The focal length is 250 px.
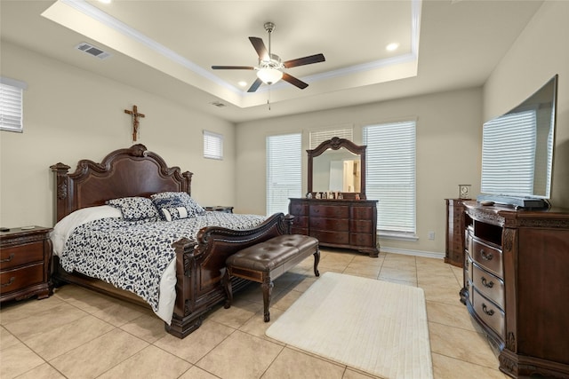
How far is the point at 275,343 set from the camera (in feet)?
6.37

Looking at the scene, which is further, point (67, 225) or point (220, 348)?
point (67, 225)

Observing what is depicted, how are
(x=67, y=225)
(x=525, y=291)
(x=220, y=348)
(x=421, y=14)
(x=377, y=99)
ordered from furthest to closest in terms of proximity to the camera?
(x=377, y=99) → (x=67, y=225) → (x=421, y=14) → (x=220, y=348) → (x=525, y=291)

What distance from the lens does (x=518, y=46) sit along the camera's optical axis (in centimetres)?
257

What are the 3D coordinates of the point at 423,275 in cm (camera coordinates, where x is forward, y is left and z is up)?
(337, -187, -116)

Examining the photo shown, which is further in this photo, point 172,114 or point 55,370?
point 172,114

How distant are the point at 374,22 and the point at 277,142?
124 inches

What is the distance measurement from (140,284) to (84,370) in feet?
2.06

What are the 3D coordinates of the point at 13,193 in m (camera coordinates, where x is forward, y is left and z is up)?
(2.80, 3.02, -0.05)

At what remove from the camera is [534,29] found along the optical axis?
2254 mm

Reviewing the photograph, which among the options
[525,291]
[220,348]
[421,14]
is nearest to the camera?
[525,291]

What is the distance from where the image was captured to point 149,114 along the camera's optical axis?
4195mm

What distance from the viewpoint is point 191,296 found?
2.09 metres

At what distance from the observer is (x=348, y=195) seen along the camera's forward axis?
184 inches

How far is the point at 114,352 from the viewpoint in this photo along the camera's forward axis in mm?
1830

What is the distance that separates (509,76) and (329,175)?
284 cm

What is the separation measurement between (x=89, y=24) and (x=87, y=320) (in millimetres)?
2962

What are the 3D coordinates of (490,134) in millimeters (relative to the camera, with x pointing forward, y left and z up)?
(2334, -1916, 513)

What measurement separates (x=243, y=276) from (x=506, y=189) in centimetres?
238

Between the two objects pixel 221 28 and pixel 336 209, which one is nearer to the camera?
pixel 221 28

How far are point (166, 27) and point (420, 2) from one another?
8.98ft

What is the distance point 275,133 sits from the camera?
565 cm

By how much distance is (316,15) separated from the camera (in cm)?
272
